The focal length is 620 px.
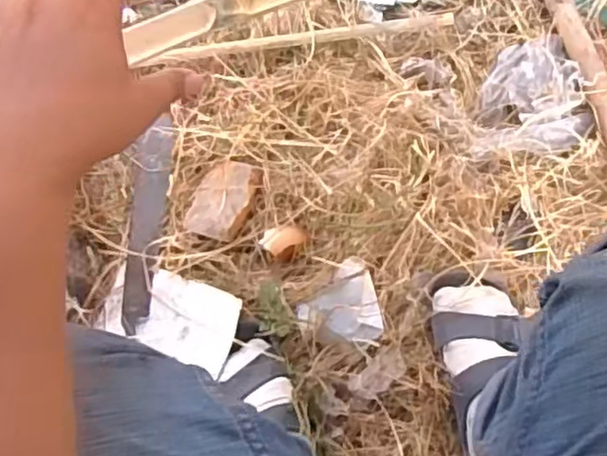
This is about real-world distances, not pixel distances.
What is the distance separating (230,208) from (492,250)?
1.051ft

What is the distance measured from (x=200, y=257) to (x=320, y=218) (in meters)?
0.156

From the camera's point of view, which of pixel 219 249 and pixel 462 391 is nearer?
pixel 462 391

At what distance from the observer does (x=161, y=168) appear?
2.692 ft

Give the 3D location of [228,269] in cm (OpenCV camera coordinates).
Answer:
(-8.6, 4.6, 77.8)

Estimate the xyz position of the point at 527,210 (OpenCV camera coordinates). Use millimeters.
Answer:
(269, -21, 720)

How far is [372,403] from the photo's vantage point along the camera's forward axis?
70.2cm

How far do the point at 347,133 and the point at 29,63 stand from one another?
50.5cm

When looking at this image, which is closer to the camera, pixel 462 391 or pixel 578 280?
pixel 578 280

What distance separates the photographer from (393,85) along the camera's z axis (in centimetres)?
80.0

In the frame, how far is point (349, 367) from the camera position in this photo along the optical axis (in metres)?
0.737

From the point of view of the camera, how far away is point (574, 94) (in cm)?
71.8

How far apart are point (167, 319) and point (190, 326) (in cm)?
3.2

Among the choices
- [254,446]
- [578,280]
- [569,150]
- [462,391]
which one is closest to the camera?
[578,280]

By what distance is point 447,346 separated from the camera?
69.8 centimetres

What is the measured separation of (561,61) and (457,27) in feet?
0.518

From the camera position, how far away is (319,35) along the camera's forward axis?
2.699 ft

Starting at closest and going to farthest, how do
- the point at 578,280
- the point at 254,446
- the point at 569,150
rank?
the point at 578,280 → the point at 254,446 → the point at 569,150

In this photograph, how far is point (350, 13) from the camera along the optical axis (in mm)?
847

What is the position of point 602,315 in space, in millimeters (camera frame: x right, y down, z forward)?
(169, 49, 342)

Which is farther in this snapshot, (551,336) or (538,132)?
(538,132)

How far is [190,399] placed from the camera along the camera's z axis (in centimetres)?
39.1

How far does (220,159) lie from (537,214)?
16.04 inches
